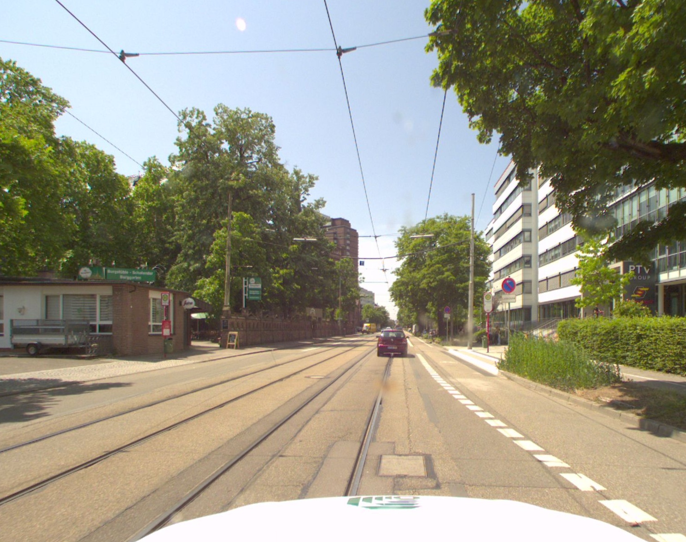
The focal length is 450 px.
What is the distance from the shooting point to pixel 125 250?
52.3 m

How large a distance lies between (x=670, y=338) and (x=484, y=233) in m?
31.2

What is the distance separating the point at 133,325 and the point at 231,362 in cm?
554

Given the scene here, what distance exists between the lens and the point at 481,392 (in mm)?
10388

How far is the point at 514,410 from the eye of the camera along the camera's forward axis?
7.88 m

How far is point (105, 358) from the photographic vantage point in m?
20.1

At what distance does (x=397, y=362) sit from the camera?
754 inches

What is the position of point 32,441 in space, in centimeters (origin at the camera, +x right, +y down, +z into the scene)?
(-416, 229, 614)

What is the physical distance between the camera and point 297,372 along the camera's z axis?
48.8 ft

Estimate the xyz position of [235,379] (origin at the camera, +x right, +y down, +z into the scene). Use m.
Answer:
(-3.16, 3.22, 13.35)

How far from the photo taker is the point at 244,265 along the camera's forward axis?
1480 inches

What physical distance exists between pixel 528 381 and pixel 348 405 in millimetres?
6332

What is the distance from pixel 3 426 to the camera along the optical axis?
7109mm

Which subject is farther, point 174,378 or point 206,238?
point 206,238

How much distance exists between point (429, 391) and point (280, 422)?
4.39 meters

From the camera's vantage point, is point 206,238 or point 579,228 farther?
point 206,238

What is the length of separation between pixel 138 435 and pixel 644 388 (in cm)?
987

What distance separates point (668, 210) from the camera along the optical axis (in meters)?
10.1

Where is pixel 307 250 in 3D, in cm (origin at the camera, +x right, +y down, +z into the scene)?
(-434, -244, 5898)

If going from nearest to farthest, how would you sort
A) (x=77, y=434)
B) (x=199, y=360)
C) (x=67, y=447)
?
(x=67, y=447), (x=77, y=434), (x=199, y=360)

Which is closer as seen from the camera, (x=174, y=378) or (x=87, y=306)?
(x=174, y=378)

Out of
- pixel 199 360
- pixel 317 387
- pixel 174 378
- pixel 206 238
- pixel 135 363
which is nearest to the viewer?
pixel 317 387

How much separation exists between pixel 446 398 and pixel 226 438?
16.7 feet
